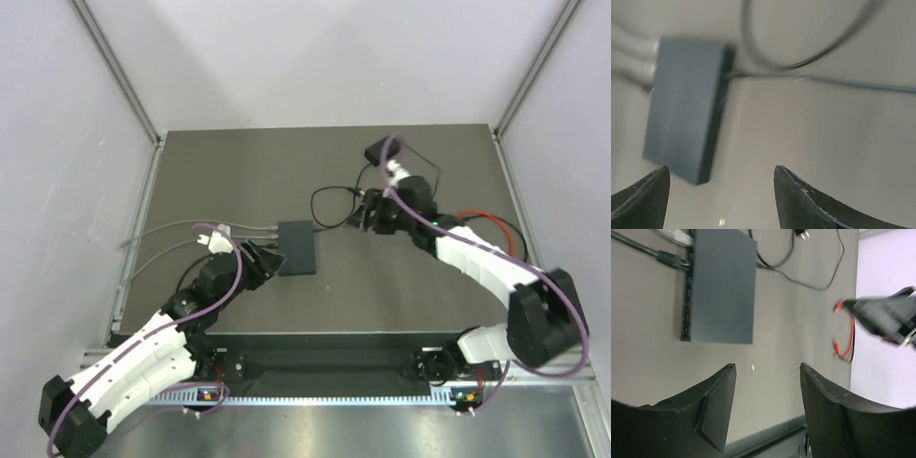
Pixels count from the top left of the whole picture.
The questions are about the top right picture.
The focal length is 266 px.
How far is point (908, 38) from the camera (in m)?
0.199
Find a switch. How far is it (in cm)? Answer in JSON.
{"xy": [684, 127], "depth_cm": 30.4}
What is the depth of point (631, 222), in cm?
8.7
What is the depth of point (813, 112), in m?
0.244
